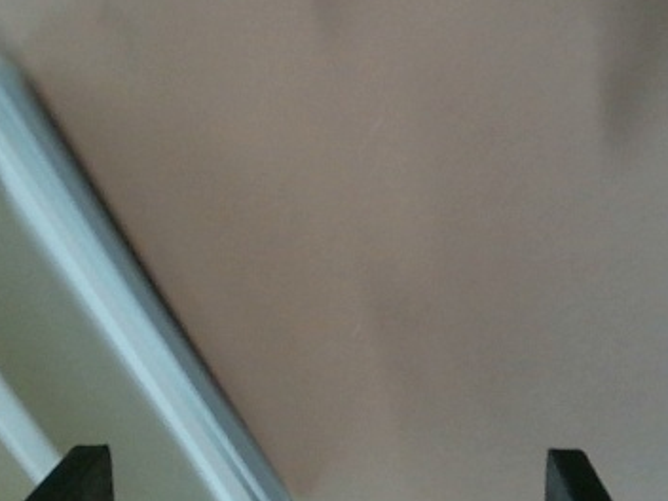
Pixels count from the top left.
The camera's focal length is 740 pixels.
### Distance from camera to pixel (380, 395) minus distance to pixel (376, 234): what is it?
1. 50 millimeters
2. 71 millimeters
1.

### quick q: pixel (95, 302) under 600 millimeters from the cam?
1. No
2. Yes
2.

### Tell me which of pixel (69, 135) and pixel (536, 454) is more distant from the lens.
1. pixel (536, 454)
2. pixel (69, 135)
2.

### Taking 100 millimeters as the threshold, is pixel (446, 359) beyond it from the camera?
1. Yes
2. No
1.

